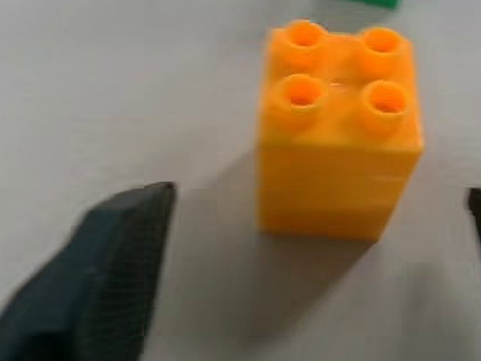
Query: Would rotating the camera to the right push the orange cube located at (340,130) further from the centre of view?
[A] no [B] yes
Result: A
Query: In a left-to-right scan of the image, is the orange cube located at (340,130) met after or before the midpoint?
[A] before [B] after
Result: B
